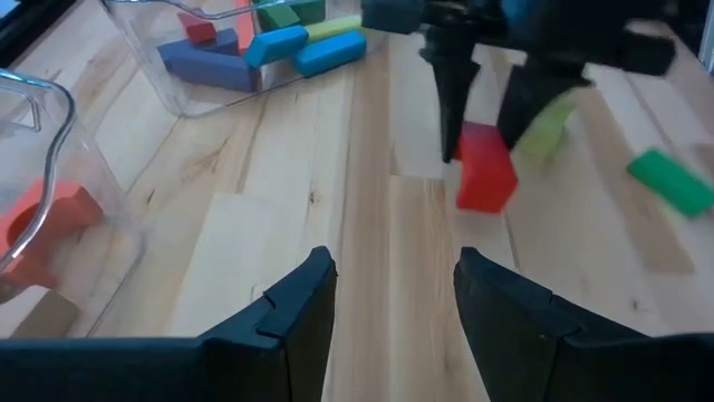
The z-distance from the camera to the point at [121, 357] is 0.035 m.
The z-distance from the camera to the point at [173, 112] is 0.316 m.
The z-distance from the camera to the point at [37, 302] is 0.185 m.
The z-distance from the camera to the point at [490, 257] is 0.253 m.
